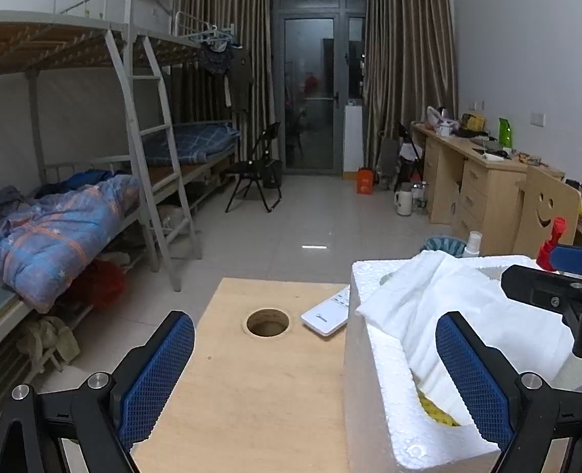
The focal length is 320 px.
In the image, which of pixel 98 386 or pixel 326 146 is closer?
pixel 98 386

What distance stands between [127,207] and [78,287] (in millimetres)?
494

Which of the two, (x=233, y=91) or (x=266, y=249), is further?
(x=233, y=91)

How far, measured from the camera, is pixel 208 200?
3.04m

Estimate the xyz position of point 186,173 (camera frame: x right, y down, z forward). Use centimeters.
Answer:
(-83.0, -48.5, 236.6)

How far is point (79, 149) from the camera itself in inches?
82.26

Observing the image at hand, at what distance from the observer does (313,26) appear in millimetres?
2996

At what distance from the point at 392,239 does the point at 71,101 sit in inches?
107.72

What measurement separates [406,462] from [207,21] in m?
3.96

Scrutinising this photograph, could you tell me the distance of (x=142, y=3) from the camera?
7.844ft

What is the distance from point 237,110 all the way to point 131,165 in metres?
1.71

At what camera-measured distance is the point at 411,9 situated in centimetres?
257.1

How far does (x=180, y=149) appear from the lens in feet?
9.04

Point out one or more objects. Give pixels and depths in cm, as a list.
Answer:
- flat white remote [327,317]: 39.8 cm
- white foam box [394,448]: 10.5 cm
- pale wooden table [235,407]: 29.1 cm

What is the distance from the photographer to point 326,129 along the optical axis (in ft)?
11.45

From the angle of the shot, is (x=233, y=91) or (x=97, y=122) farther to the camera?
(x=233, y=91)

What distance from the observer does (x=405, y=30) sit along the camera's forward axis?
269.2cm

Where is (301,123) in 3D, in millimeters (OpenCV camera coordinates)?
(114, -1304, 3500)
